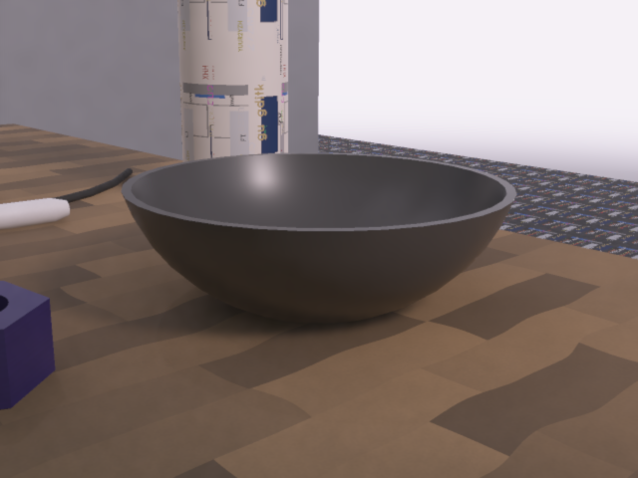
The bowl seen at (318,257) sits 21.3 centimeters from the camera.
The point at (311,148) sits 538.8 centimeters from the camera.
The point at (33,219) sits 36.1 centimeters from the camera.
The point at (203,154) sits 39.0 centimeters from the camera.
The point at (175,99) sits 420.0 centimeters from the camera.
